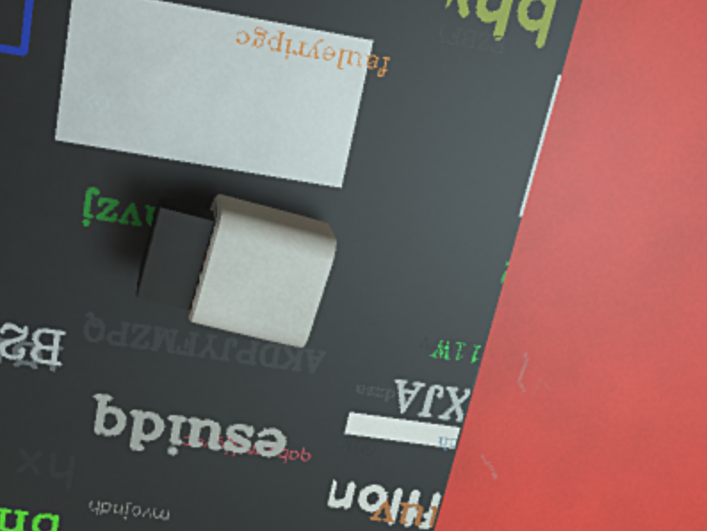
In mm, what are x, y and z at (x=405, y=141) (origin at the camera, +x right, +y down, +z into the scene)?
(10, -24, 214)

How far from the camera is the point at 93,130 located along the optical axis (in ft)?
0.669

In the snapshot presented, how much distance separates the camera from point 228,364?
22.3 centimetres

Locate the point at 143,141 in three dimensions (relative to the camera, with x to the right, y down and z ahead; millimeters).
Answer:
(-40, -23, 206)

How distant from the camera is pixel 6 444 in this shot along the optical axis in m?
0.220

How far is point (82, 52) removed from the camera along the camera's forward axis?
0.199m

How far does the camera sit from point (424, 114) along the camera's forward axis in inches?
8.40

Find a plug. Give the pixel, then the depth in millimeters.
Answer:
[239, 266], 199 millimeters

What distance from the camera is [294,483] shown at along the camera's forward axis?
9.20 inches

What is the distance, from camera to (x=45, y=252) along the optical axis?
210 millimetres

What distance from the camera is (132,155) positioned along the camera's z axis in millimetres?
207
